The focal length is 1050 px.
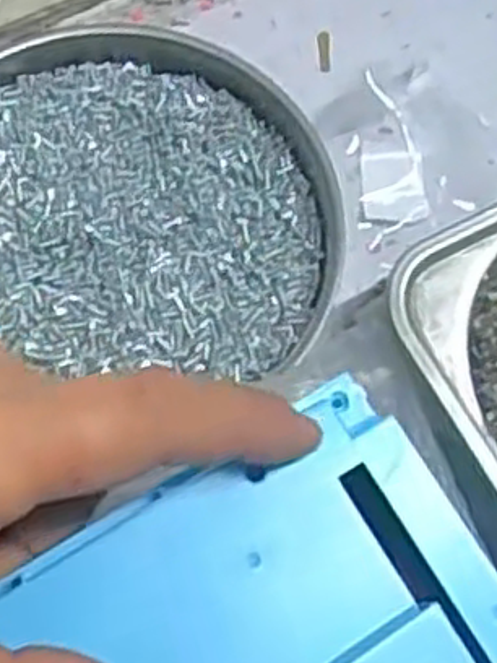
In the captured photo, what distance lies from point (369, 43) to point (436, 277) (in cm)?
11.6

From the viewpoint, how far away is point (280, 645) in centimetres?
22.9

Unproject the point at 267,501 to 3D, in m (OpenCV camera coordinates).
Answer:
(0.004, 0.037, 0.237)

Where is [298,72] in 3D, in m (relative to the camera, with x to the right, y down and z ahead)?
(0.017, -0.090, 0.359)

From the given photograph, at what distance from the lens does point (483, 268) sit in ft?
0.964

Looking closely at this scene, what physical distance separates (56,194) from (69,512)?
4.64 inches

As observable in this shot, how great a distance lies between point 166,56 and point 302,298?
94mm

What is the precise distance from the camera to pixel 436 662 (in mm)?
217

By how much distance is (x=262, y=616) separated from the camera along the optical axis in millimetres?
231

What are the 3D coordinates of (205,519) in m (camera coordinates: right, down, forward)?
(-0.009, 0.040, 0.234)

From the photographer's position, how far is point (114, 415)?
8.00 inches

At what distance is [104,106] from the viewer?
1.103 feet

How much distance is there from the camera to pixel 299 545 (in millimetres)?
235

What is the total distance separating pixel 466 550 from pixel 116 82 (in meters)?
0.186

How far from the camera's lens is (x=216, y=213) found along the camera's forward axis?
1.073 ft

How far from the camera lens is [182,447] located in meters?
0.211
